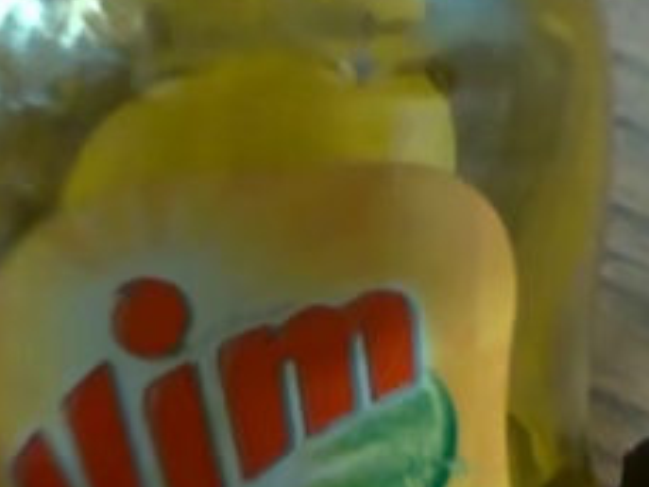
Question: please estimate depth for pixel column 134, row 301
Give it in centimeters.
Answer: 7.1 centimeters.

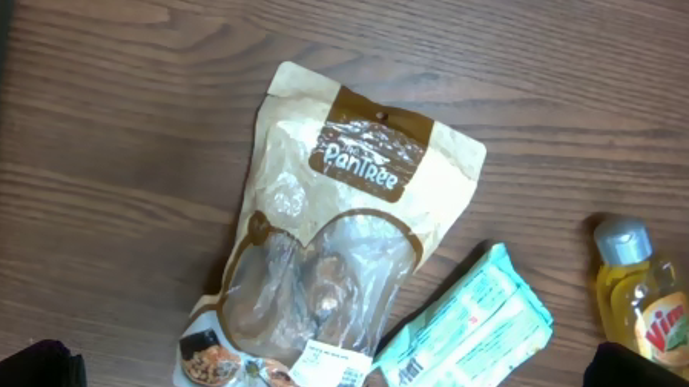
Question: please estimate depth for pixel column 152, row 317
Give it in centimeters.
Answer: 34.4 centimeters.

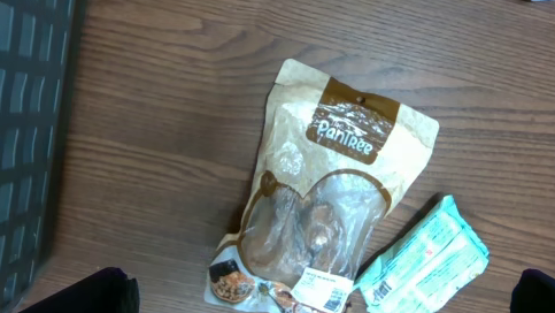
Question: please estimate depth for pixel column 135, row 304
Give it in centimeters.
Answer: 10.2 centimeters.

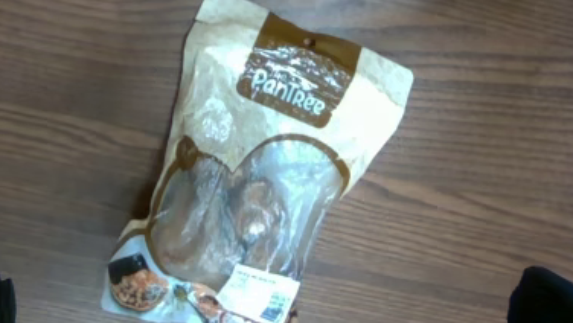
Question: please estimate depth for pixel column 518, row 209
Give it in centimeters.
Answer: 39.5 centimeters.

